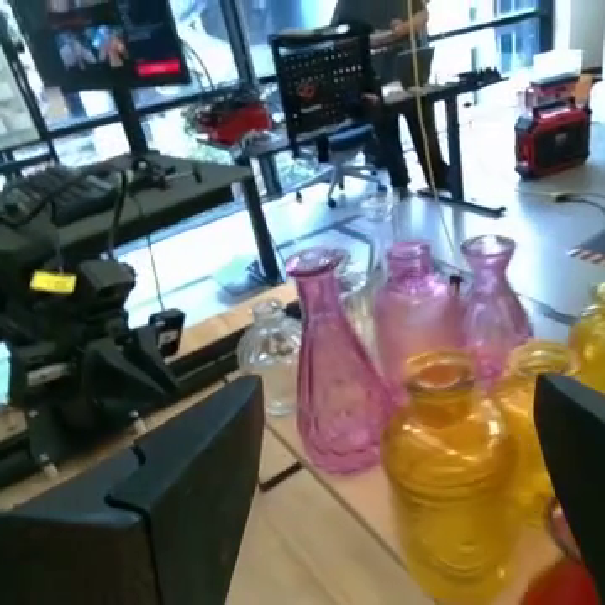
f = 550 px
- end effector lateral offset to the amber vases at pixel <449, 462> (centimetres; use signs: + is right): +3
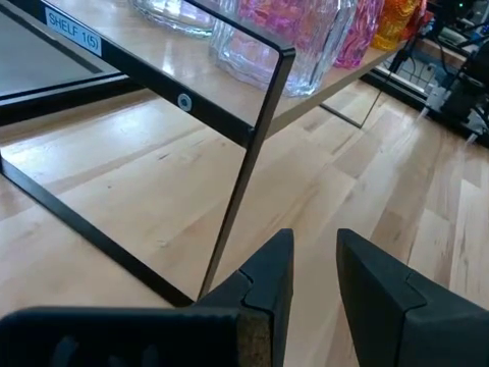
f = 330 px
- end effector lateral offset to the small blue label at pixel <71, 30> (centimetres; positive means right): -11
